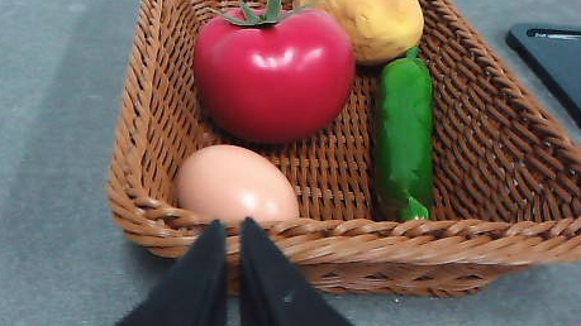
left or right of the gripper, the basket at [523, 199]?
Right, judging by the image.
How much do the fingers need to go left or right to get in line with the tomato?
About 18 millimetres to the right, I think.
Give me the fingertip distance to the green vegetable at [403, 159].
Estimated at 174 millimetres.
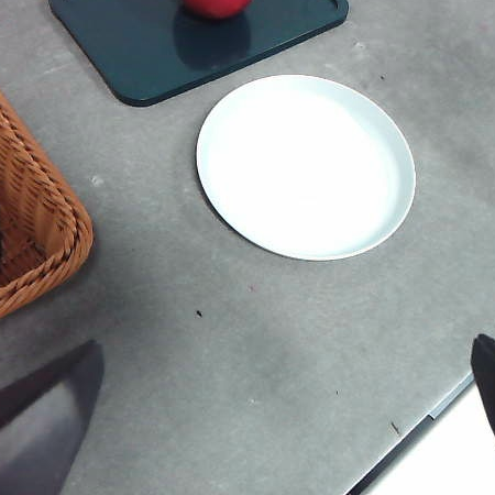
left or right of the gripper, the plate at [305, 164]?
Right, judging by the image.
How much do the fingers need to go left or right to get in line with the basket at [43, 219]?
About 165 millimetres to the left, I think.
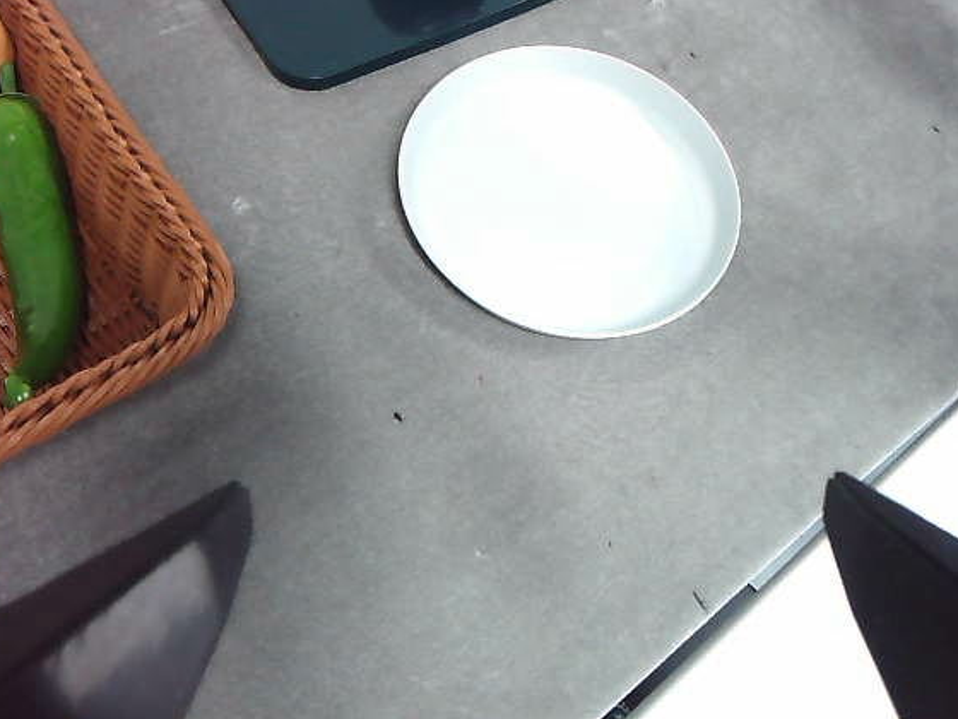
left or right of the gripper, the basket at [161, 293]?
Left, judging by the image.
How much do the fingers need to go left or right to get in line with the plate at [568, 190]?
About 14 millimetres to the right, I think.
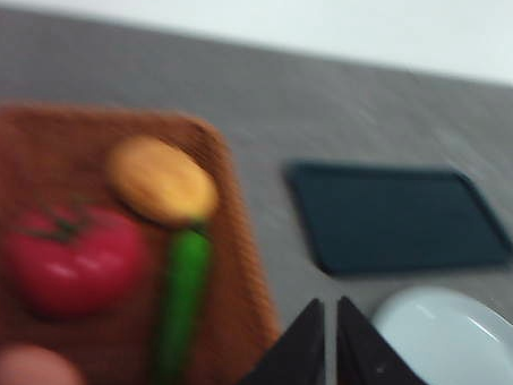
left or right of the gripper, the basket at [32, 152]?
Left, judging by the image.
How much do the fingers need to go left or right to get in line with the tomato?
About 164 millimetres to the left, I think.
